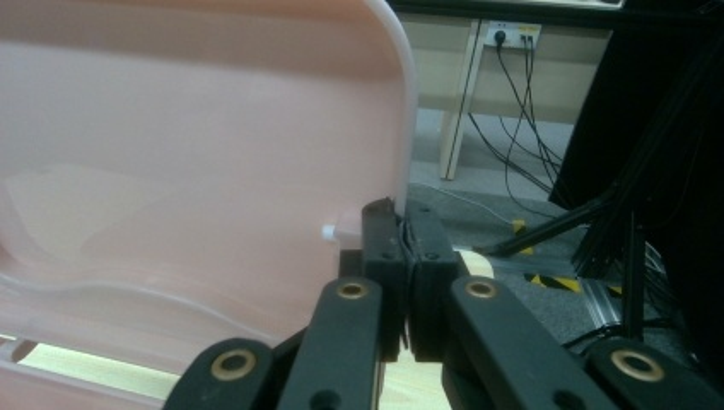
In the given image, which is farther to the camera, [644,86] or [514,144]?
[514,144]

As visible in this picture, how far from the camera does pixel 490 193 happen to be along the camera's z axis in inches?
59.66

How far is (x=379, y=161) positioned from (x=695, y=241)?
1213mm

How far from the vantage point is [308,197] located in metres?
0.174

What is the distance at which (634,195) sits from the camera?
99.5 centimetres

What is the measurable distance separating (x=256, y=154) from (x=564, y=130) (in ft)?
4.835

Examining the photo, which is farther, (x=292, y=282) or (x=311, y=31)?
(x=292, y=282)

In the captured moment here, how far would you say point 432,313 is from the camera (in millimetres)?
78

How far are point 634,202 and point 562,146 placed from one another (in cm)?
45.3

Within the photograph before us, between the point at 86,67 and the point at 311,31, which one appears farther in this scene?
the point at 86,67

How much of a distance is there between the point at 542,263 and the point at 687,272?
0.362 m

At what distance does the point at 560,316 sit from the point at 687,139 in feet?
1.830

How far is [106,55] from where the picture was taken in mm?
177

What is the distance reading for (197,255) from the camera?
190 millimetres

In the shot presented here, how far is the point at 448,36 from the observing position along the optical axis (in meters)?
1.300

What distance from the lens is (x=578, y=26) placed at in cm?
77.6

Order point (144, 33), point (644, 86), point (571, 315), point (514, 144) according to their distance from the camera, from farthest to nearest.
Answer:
point (514, 144) → point (571, 315) → point (644, 86) → point (144, 33)

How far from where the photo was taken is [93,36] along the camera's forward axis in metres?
0.176

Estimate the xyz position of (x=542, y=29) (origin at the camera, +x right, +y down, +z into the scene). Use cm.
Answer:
(58.9, -57.2, 120.2)

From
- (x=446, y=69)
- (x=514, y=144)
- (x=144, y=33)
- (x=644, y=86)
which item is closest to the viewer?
(x=144, y=33)

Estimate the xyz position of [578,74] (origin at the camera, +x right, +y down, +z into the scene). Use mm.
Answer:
(724, -438, 1232)

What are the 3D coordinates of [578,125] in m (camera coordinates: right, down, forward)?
(0.639, -0.235, 1.088)

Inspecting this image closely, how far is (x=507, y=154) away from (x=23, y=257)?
5.862 feet
